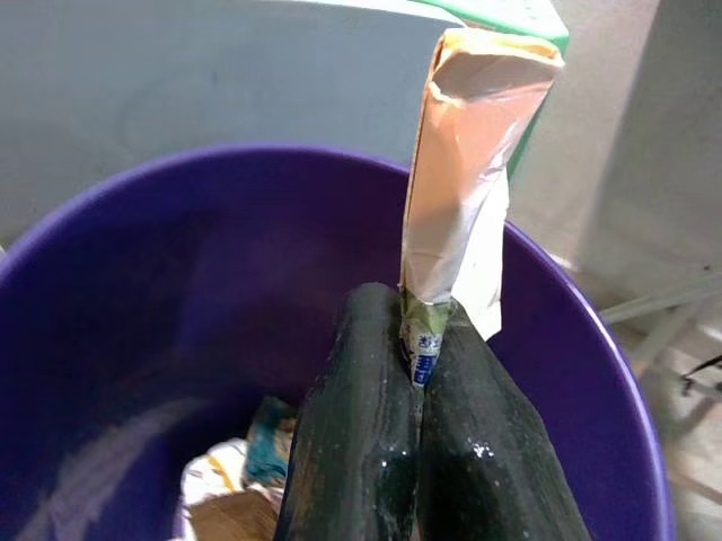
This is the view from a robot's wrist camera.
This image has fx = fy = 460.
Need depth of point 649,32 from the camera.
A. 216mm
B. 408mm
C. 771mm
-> C. 771mm
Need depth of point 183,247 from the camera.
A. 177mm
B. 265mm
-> B. 265mm
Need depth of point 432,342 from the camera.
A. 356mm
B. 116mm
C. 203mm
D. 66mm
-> D. 66mm
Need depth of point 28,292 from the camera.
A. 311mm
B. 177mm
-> B. 177mm
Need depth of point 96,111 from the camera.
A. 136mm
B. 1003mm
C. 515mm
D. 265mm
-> D. 265mm
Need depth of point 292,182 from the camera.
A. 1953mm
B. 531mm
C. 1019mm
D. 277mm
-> D. 277mm
